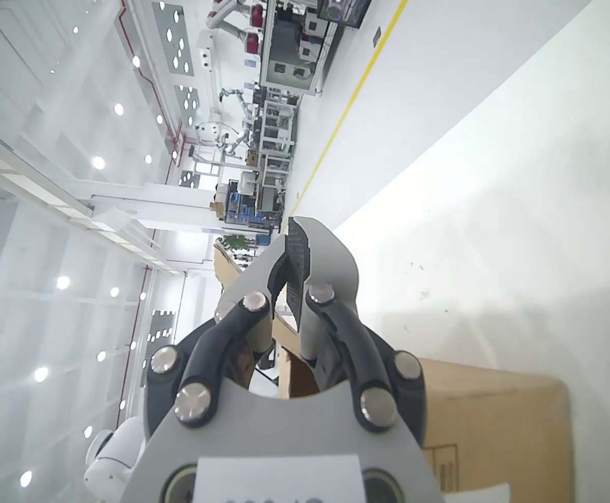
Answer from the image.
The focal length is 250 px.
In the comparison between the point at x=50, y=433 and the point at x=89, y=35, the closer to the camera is the point at x=89, y=35.
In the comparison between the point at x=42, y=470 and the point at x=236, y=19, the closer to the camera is the point at x=236, y=19.
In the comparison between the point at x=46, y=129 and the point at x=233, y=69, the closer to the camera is the point at x=46, y=129.
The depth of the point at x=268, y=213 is 5.85 meters.
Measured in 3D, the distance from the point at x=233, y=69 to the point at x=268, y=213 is 3.83 meters.
